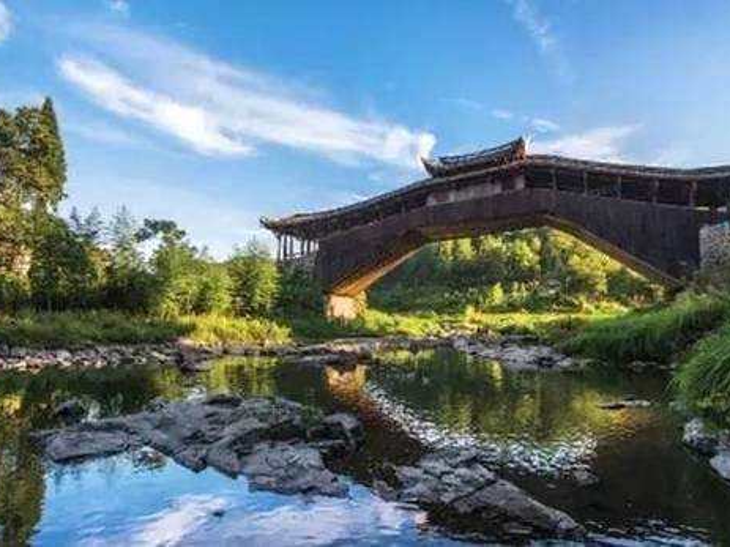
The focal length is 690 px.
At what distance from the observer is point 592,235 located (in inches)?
1336

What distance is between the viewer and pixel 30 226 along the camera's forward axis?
3335 centimetres

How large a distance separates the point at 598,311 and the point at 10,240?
4055 cm

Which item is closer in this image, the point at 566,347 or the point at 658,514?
the point at 658,514

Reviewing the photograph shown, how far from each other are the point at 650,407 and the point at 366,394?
6.64 m

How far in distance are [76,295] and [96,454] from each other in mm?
22339

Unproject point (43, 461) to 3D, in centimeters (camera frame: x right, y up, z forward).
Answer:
(-458, -267, 990)

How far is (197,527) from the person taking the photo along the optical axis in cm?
729

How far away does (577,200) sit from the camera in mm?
34196

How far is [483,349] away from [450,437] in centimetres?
2218

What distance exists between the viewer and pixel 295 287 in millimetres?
43895

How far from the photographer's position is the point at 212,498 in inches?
326

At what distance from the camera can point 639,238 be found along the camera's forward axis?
104ft

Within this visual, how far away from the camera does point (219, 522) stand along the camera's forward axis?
744cm

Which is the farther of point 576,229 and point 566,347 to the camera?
point 576,229

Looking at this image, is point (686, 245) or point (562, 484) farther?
point (686, 245)

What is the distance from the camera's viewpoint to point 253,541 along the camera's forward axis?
684 cm

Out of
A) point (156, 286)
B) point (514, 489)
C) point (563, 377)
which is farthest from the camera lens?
point (156, 286)

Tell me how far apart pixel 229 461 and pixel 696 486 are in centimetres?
620

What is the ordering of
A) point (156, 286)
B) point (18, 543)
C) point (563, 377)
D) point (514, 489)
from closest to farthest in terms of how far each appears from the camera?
point (18, 543)
point (514, 489)
point (563, 377)
point (156, 286)

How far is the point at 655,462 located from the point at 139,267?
28.0 metres

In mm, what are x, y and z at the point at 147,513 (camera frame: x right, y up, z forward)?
(-2447, -2698, 7805)

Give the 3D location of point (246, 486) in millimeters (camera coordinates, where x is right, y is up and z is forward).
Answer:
(-1505, -2713, 8816)
